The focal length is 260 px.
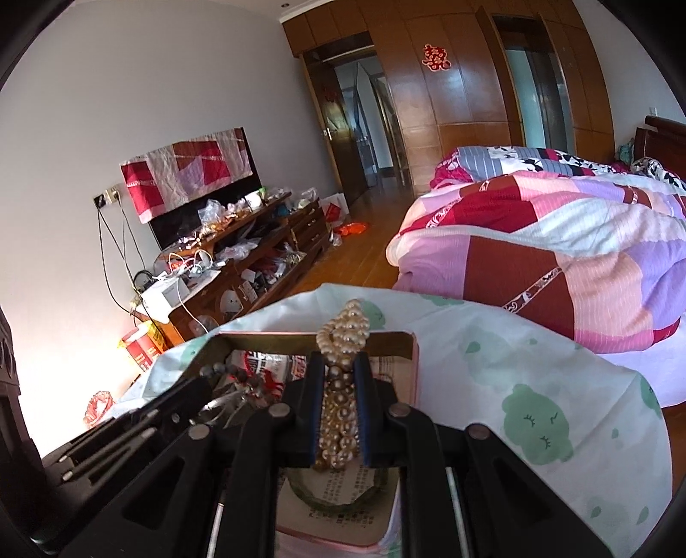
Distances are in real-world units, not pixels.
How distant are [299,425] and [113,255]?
146.9 cm

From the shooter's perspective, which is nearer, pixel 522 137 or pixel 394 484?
pixel 394 484

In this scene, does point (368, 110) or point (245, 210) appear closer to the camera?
point (245, 210)

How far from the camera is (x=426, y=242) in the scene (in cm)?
46.0

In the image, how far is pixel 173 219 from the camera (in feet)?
3.891

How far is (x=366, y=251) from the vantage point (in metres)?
1.844

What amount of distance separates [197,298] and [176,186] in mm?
661

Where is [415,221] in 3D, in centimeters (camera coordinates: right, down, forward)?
(25.0, -22.2, 76.8)

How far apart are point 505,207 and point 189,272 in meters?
1.261

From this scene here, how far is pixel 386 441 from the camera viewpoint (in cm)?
6.7

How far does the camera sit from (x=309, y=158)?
2416 mm

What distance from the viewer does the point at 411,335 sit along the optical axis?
17.9 centimetres

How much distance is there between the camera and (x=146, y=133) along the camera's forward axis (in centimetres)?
102.9

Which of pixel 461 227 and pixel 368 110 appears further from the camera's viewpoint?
pixel 368 110

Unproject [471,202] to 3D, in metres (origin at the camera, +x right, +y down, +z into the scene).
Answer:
(0.350, -0.232, 0.578)

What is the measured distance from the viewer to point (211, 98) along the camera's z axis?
4.470 ft

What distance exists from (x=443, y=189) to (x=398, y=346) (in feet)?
2.508
